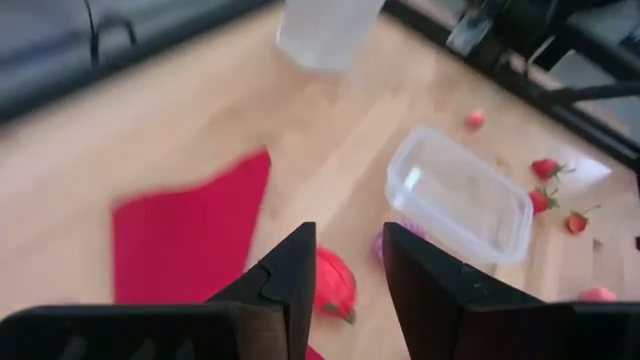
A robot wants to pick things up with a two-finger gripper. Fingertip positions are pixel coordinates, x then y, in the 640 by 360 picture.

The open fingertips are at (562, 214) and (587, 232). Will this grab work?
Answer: Yes

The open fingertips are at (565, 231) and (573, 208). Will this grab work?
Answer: Yes

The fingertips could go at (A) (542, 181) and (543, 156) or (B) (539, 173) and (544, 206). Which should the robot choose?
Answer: A

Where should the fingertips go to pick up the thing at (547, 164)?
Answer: [[547, 157], [553, 187]]

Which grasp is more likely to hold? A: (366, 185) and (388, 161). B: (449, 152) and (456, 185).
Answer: B

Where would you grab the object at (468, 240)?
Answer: [[389, 144], [414, 164]]

